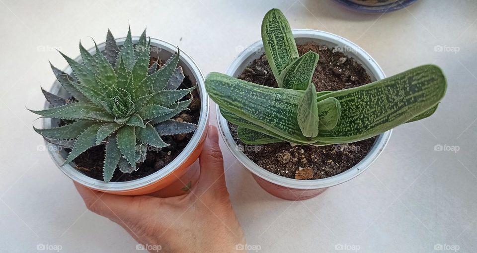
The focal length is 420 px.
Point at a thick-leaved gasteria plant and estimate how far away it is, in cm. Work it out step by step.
Pixel: (318, 108)
Opposite edges: (207, 90), (437, 102)
Apparent span = √((437 − 207)² + (102 − 90)²) = 230 px
Real span ≈ 13.0 cm
Depth = focal length × real span / apparent span = 420 × 13.0 / 230 = 23.7 cm
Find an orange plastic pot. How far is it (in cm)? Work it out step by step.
Pixel: (167, 174)
Opposite edges: (93, 189), (204, 88)
Apparent span = √((204 − 93)² + (189 − 88)²) = 150 px
Real span ≈ 11.3 cm
Depth = focal length × real span / apparent span = 420 × 11.3 / 150 = 31.6 cm
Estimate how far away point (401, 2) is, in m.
0.429
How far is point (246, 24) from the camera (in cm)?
43.4
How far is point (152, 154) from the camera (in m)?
0.325
